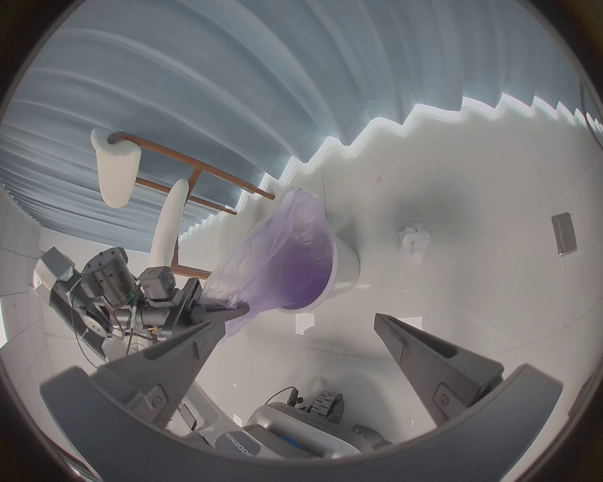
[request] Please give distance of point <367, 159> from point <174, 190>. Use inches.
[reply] roughly 27.8 inches
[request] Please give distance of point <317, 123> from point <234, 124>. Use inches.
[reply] roughly 12.8 inches
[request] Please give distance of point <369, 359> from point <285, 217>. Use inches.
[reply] roughly 18.9 inches
